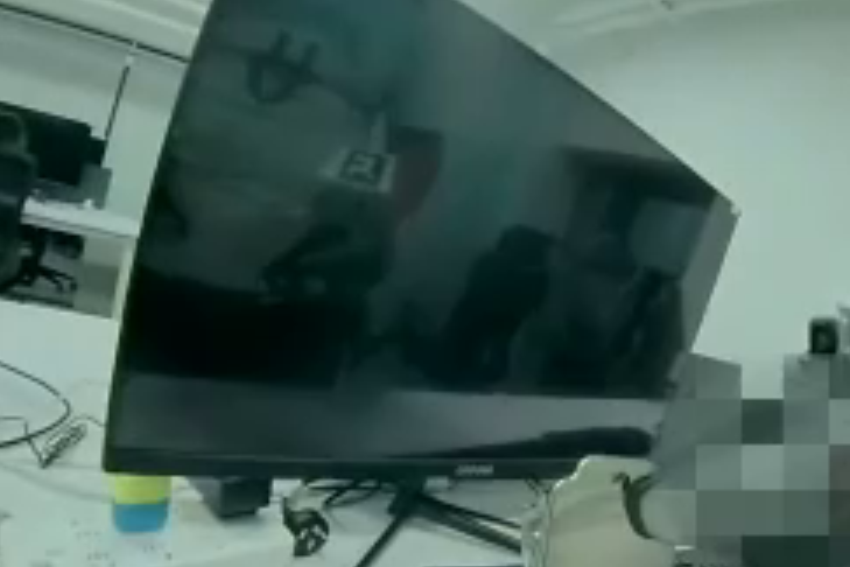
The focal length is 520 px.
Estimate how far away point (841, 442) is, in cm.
17.3
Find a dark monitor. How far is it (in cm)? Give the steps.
Location: (411, 260)
Opposite edges: (339, 474), (505, 32)
Size in pixels = √((505 - 339)² + (474 - 32)²) = 472 px
Physical size ≈ 36.6 cm
Distance = focal length · physical size / size in pixels = 520 · 36.6 / 472 = 40.3 cm
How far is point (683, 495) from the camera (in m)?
0.184
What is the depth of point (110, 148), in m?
2.725
